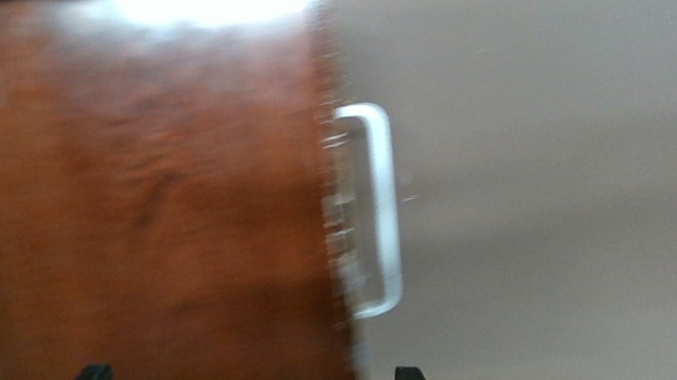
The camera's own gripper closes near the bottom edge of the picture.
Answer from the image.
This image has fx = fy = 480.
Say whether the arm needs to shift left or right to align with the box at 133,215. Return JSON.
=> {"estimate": "left"}
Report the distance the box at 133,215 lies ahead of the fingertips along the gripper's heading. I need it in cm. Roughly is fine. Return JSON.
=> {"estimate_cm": 15}
